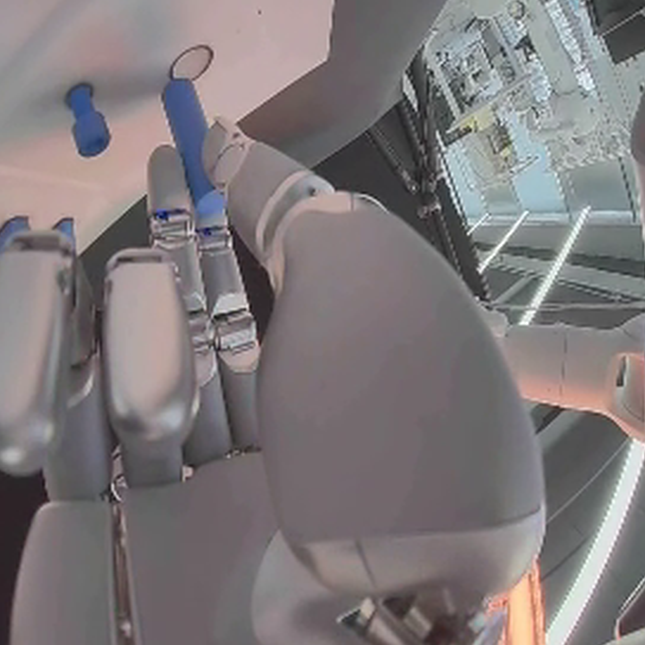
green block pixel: no green block visible
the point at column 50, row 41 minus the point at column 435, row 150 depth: -21.4 inches
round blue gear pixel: not in the image
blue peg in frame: yes
